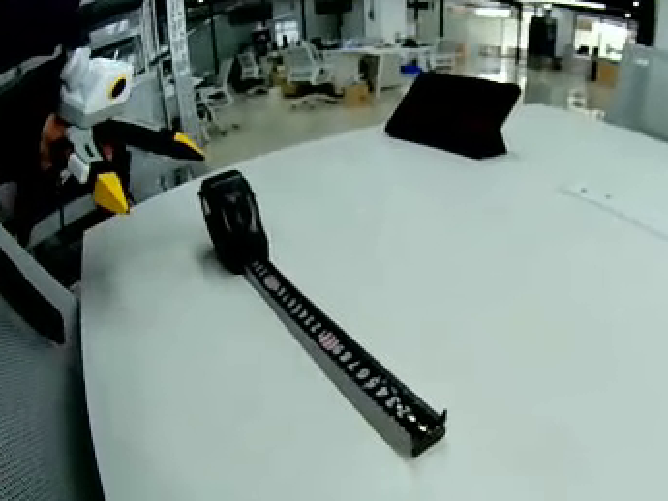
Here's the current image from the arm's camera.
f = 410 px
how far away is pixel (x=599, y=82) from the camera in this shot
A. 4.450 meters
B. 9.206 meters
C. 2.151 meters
A. 4.450 meters
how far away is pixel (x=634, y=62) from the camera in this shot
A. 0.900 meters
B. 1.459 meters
A. 0.900 meters
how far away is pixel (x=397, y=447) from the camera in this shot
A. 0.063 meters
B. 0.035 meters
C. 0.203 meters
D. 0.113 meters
C. 0.203 meters
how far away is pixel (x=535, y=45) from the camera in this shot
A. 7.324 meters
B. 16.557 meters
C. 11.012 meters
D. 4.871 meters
D. 4.871 meters
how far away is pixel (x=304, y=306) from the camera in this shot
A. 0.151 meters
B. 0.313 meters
B. 0.313 meters
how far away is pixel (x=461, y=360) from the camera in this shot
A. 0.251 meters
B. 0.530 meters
A. 0.251 meters
